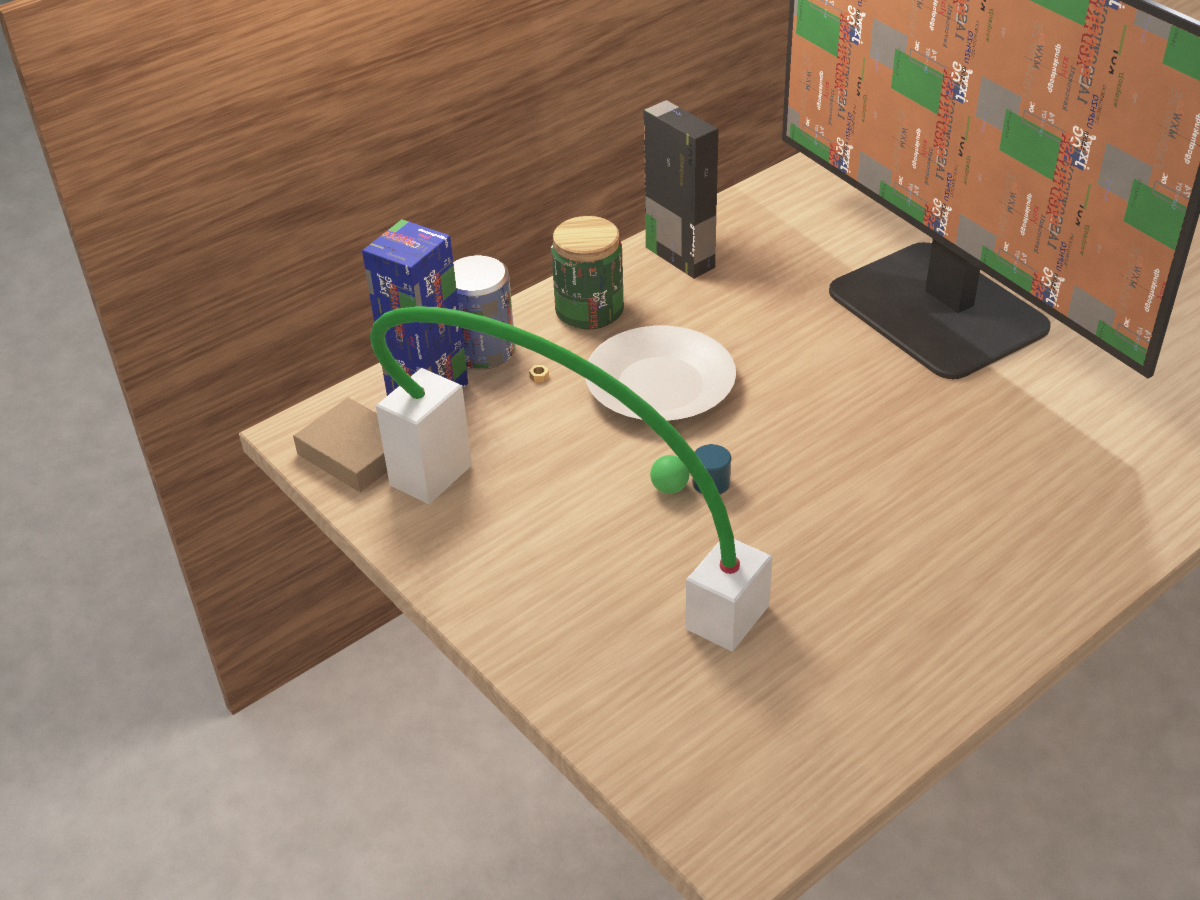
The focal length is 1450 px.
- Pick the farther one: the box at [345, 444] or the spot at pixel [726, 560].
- the box at [345, 444]
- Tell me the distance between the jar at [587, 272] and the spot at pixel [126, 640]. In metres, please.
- 1.24 m
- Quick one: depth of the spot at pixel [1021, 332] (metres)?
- 1.64 m
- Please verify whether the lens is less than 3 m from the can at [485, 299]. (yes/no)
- yes
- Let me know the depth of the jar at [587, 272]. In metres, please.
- 1.63 m
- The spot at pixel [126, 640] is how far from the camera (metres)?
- 2.44 m
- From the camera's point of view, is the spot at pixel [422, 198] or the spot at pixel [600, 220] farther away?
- the spot at pixel [422, 198]
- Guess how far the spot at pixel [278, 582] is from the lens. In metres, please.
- 2.22 m
